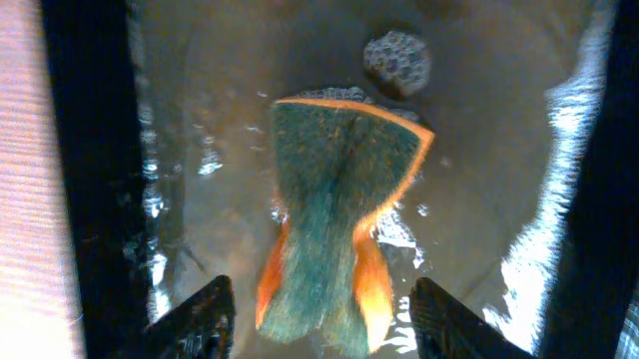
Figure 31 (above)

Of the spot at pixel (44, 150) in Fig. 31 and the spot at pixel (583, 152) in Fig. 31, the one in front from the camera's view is the spot at pixel (583, 152) in Fig. 31.
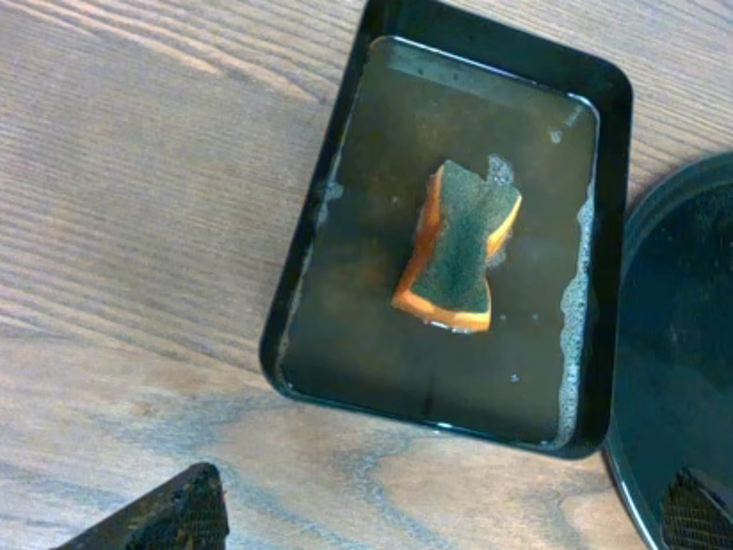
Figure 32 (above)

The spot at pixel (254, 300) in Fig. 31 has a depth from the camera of 15 cm.
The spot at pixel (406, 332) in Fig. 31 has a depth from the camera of 15 cm.
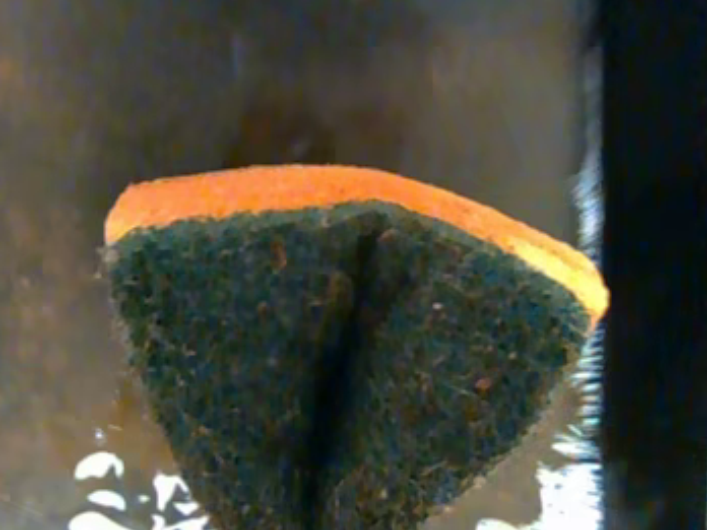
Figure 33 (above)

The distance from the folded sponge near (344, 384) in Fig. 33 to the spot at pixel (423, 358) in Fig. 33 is 1 cm.
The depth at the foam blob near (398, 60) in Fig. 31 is 12 cm.
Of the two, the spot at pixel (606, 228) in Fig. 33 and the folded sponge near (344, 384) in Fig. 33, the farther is the spot at pixel (606, 228) in Fig. 33.
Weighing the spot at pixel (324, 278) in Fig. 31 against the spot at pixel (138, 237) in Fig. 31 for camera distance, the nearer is the spot at pixel (324, 278) in Fig. 31.
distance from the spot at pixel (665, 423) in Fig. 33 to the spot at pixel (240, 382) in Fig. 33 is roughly 11 cm
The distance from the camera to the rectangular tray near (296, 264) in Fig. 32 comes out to 32 cm.
